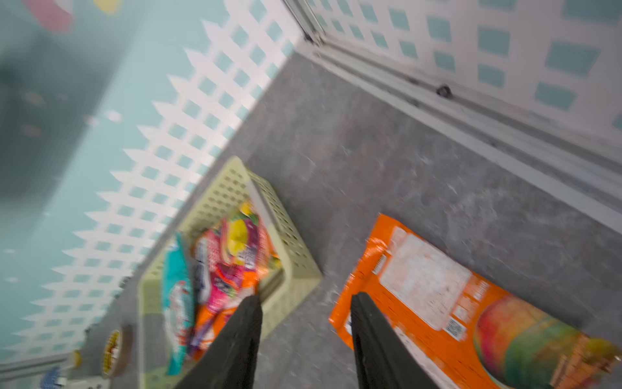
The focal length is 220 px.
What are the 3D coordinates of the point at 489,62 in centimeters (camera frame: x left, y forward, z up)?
(-20.1, 23.8, 12.9)

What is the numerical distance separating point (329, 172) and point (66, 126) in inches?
19.62

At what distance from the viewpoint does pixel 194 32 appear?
1.383 feet

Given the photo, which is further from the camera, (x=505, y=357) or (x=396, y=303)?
(x=396, y=303)

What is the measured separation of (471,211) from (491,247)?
1.35 inches

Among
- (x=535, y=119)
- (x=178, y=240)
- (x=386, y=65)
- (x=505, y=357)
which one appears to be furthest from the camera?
(x=386, y=65)

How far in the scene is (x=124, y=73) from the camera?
404mm

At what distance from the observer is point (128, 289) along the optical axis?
0.609m

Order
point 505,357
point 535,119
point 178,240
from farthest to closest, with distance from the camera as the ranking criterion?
point 178,240
point 535,119
point 505,357

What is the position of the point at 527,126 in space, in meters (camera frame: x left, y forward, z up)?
(-0.238, 0.233, 0.063)

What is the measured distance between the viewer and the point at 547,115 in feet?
0.751

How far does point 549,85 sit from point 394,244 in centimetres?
20.2

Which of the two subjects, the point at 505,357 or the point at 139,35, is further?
the point at 139,35

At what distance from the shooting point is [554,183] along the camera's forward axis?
19.4 cm

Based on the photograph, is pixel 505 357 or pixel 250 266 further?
pixel 250 266

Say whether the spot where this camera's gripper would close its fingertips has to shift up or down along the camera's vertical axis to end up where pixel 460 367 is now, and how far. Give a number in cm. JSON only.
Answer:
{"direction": "down", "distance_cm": 7.4}

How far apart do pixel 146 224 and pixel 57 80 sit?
0.352m

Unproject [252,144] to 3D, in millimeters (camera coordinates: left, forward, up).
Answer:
(116, 467, 90)

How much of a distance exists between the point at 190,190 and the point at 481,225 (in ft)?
2.087

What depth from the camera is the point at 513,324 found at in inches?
6.23

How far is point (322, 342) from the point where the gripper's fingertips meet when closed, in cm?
20.6

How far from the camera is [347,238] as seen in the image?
0.921 feet

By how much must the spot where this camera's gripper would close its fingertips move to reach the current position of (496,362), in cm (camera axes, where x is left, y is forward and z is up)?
(-13.5, 5.9, -6.4)

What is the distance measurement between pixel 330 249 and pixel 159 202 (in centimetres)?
51.9

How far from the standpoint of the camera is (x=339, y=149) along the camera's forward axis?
33.1 cm

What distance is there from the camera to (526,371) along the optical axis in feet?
0.478

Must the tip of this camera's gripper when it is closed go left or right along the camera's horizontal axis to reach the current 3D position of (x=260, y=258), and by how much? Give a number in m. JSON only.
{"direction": "left", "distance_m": 0.060}
